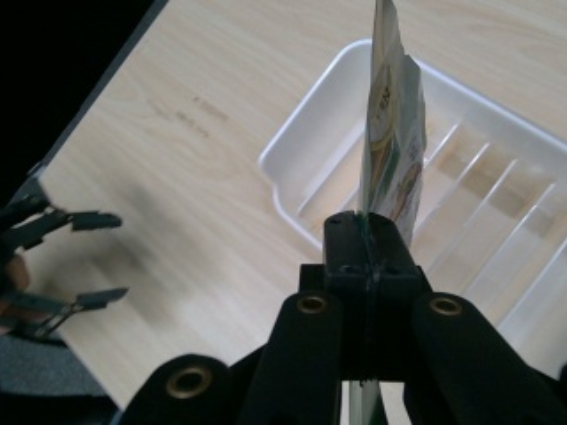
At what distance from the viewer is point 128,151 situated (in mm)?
445

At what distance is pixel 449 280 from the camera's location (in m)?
0.303

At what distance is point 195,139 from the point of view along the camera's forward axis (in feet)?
1.369

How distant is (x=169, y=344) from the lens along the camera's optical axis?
1.254 ft

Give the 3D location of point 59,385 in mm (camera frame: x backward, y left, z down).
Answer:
(-1238, 684, 531)

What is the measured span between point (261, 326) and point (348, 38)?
0.957 feet

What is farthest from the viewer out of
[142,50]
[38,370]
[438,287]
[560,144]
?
[38,370]

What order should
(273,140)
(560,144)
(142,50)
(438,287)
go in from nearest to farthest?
1. (560,144)
2. (273,140)
3. (438,287)
4. (142,50)

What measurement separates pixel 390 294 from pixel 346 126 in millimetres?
277

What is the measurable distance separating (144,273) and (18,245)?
111mm

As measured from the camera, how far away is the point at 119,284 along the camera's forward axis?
1.363 feet

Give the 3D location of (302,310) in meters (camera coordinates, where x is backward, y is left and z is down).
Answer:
(-0.070, -0.003, 0.018)

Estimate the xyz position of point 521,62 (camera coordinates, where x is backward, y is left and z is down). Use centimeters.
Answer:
(-32.0, -21.0, -13.2)

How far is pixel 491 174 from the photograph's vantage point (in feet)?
0.974

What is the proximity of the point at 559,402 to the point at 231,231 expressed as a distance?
1.141 feet

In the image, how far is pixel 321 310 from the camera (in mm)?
69

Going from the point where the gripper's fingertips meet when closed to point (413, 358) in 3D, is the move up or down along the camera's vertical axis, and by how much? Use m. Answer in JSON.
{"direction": "down", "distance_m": 0.020}

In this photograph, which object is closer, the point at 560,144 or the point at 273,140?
the point at 560,144

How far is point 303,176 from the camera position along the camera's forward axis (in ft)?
1.090

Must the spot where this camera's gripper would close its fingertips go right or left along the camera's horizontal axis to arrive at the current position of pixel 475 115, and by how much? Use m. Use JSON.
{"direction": "right", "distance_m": 0.113}

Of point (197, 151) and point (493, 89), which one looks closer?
point (493, 89)

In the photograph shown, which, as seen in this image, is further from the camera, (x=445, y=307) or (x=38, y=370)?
(x=38, y=370)

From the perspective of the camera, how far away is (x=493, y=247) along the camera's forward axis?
0.295 meters

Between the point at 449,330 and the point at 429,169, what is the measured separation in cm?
28.5

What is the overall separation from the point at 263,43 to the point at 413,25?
0.509 ft

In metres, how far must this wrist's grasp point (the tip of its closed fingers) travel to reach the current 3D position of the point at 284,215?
0.199

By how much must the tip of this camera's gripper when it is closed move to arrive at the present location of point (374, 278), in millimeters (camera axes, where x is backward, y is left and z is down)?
(35, 0, 7)
